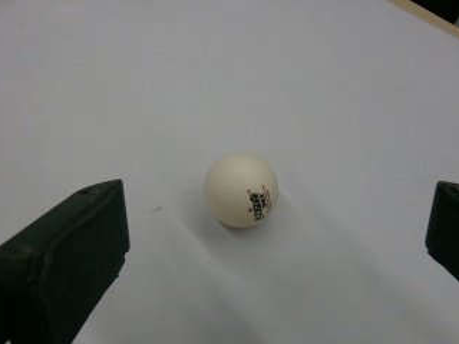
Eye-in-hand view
Question: How wide should I open the fingers to get around the ball?
Answer: approx. 37 mm

